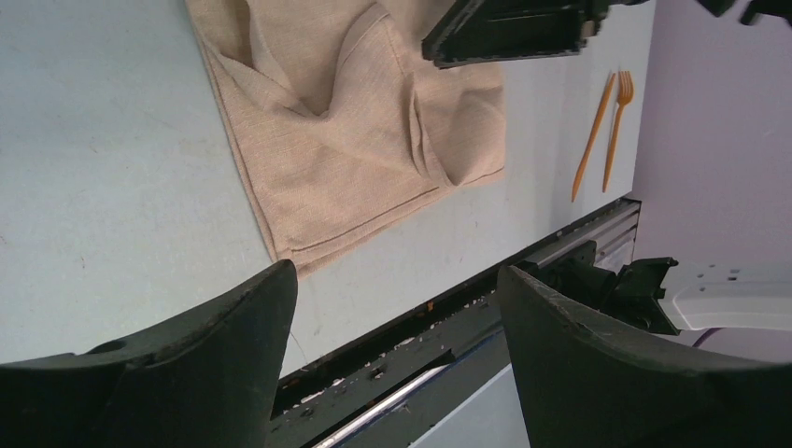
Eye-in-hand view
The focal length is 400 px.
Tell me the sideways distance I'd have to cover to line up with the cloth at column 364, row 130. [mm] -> left: 22
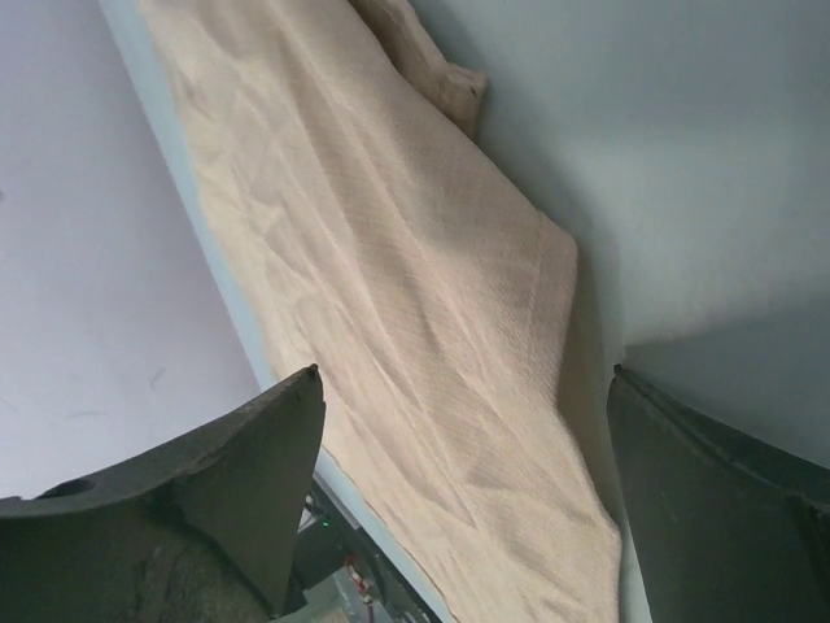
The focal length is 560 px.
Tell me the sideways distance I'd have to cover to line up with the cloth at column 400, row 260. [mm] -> left: 28
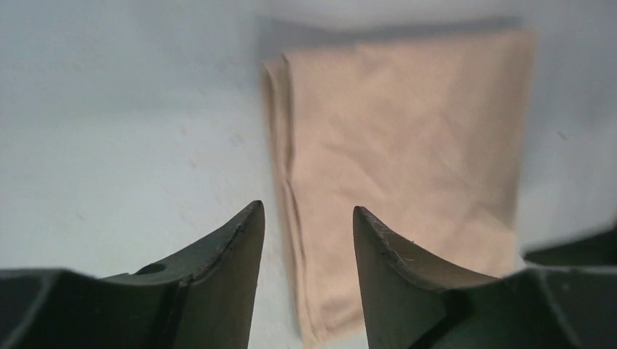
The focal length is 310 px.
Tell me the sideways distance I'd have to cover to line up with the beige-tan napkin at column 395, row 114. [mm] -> right: 70
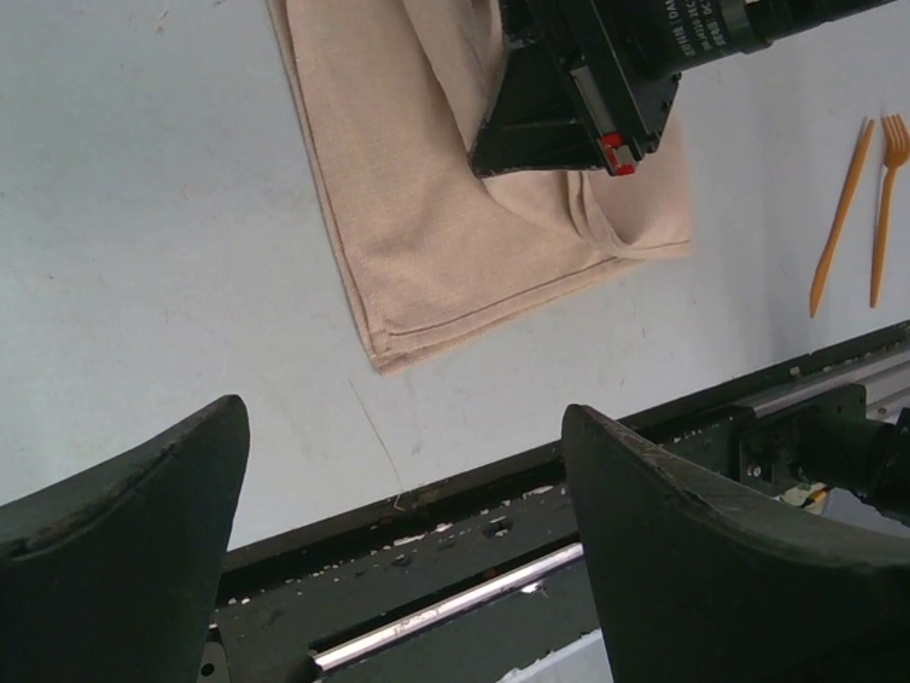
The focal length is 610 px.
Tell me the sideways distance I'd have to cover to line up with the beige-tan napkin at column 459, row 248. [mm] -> right: 32
